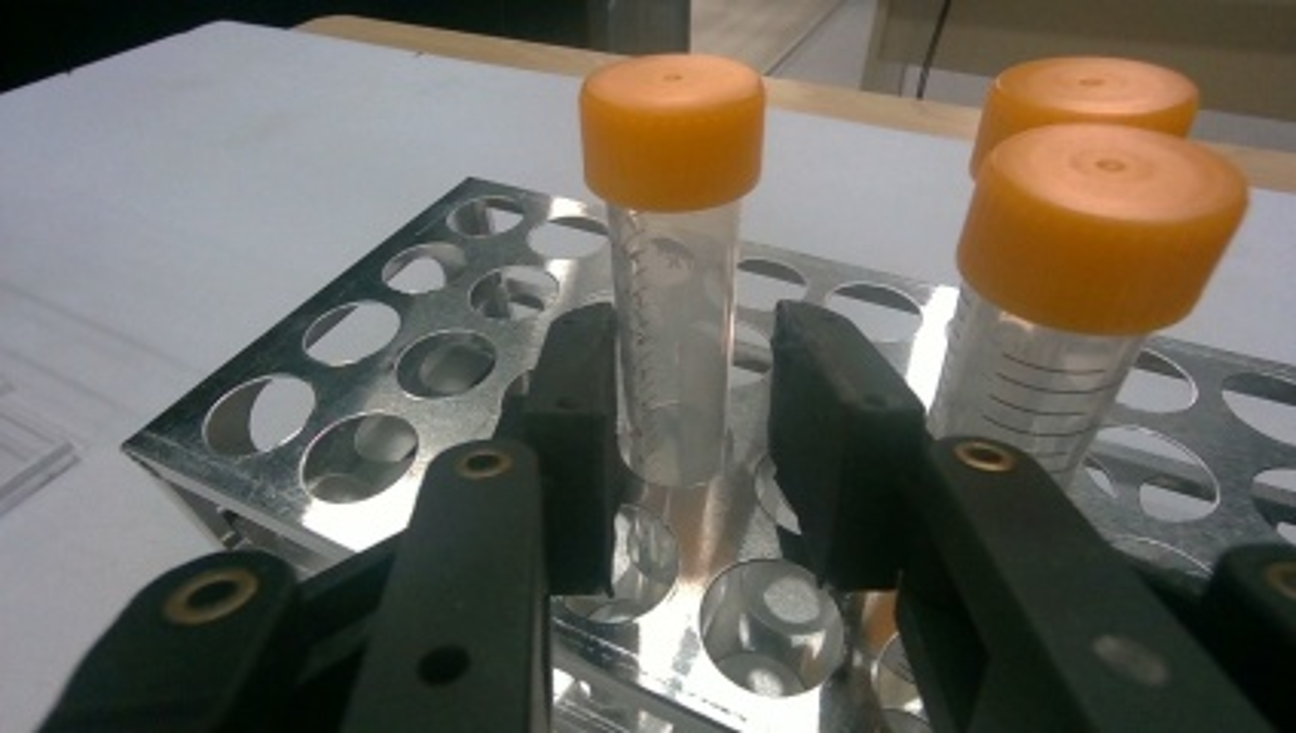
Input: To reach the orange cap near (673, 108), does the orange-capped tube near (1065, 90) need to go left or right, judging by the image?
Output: left
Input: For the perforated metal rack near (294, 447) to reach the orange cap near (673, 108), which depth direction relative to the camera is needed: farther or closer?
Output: closer
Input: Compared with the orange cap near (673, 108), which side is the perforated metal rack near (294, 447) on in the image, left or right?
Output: left
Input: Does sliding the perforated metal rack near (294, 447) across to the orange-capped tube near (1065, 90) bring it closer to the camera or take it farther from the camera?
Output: closer
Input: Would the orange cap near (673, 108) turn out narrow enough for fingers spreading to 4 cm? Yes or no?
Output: Yes
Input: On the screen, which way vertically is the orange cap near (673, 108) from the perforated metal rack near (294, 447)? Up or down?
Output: up
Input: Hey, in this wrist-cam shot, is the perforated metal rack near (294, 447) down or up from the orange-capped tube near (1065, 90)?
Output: down
